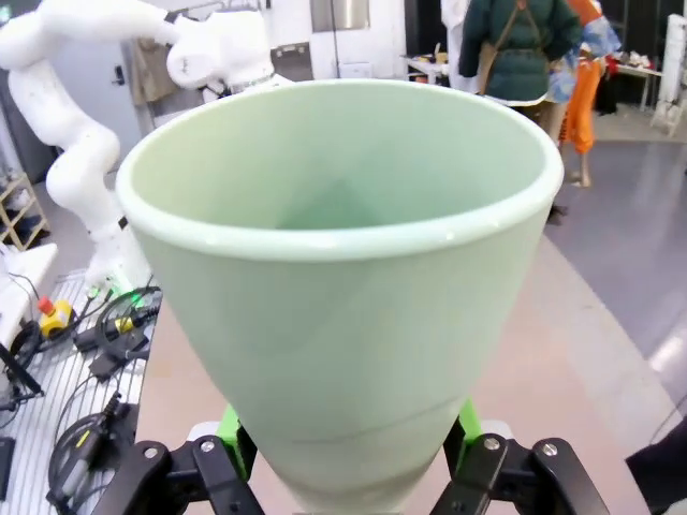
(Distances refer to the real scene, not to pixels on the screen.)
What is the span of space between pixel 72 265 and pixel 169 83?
2144 mm

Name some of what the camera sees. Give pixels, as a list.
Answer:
- cup (344, 290)

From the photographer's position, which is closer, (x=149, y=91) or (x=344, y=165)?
(x=344, y=165)

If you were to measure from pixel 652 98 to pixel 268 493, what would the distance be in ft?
21.201

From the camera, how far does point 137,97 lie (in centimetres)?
319.5

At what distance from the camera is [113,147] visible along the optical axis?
0.742 meters

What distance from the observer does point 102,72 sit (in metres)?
2.958

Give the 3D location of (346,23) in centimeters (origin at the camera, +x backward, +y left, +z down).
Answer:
(-339.5, -2.6, -252.7)

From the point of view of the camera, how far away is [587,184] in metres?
2.507

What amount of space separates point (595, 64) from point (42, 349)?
2.991m

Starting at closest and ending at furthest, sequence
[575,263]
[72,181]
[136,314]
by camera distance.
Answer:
[72,181]
[136,314]
[575,263]

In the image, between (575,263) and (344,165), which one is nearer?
(344,165)

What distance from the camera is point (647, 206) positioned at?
2.291m

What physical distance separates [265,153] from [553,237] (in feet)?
7.728

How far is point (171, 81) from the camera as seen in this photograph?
3370mm

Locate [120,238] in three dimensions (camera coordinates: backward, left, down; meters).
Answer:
(-0.803, 0.517, -0.078)

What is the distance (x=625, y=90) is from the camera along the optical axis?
3.967 m

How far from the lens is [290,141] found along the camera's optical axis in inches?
4.21
